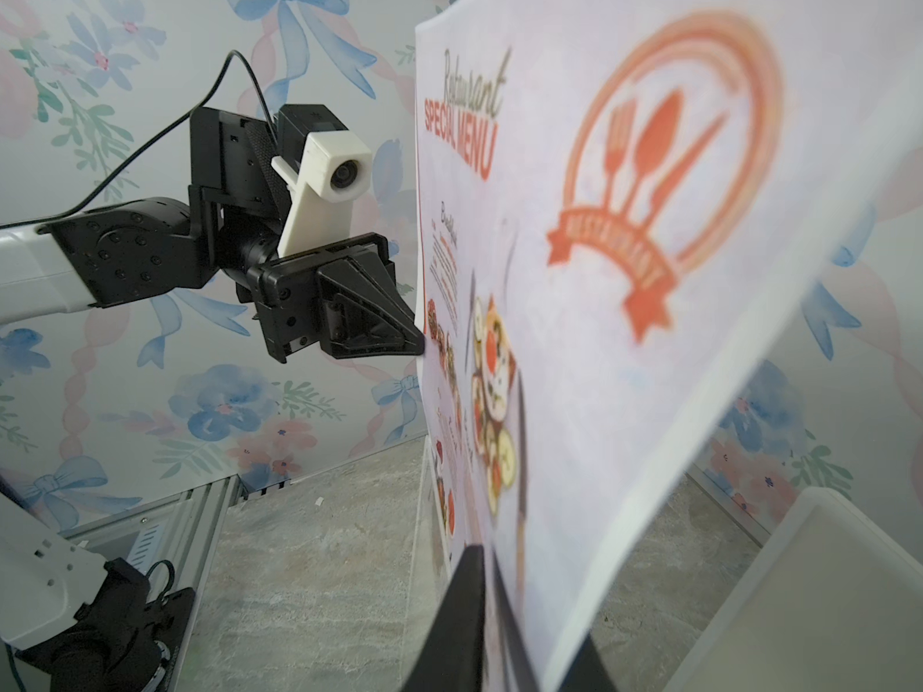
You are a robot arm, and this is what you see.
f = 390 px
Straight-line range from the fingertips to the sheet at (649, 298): 0.07 m.
